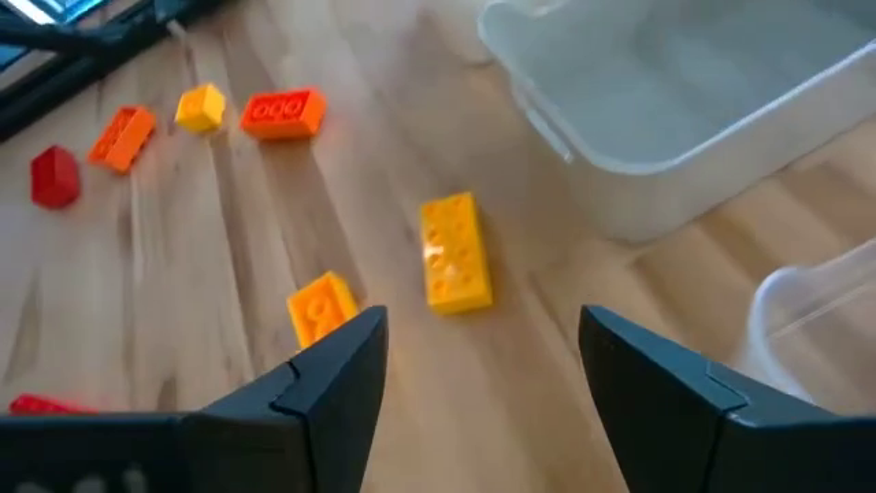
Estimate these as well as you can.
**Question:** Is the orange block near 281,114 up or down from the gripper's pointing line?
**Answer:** up

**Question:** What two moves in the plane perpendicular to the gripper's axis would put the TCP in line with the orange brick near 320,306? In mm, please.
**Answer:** 84 mm to the left, 66 mm down

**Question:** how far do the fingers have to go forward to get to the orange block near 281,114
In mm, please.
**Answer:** 266 mm

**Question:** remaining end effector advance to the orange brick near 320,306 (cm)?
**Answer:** 13.3 cm

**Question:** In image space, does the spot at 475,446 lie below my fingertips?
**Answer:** yes

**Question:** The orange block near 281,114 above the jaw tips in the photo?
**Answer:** yes

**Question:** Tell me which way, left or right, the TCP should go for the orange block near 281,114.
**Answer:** left

